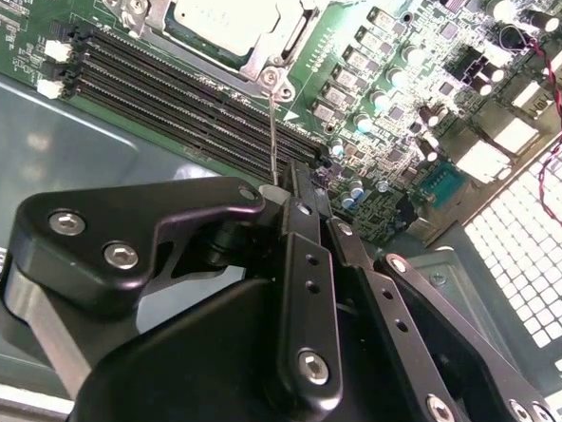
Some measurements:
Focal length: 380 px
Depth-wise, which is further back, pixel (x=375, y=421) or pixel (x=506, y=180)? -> pixel (x=506, y=180)
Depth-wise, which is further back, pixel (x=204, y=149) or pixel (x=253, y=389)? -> pixel (x=204, y=149)
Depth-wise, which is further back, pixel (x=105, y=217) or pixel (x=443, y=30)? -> pixel (x=443, y=30)
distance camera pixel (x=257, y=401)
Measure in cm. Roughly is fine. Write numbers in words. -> six centimetres
